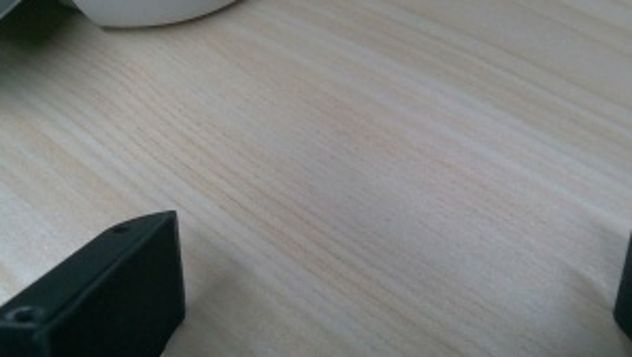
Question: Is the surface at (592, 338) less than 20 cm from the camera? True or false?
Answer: True.

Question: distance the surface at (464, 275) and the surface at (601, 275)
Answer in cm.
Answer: 3.1

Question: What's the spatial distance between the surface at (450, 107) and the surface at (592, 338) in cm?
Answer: 6.5

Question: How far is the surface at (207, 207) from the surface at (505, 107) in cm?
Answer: 8.1

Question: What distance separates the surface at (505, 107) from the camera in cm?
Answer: 12.1

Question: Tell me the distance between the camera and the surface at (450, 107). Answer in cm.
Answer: 12.2

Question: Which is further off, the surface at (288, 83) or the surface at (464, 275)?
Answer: surface at (288, 83)

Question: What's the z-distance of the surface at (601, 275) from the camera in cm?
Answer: 9.7

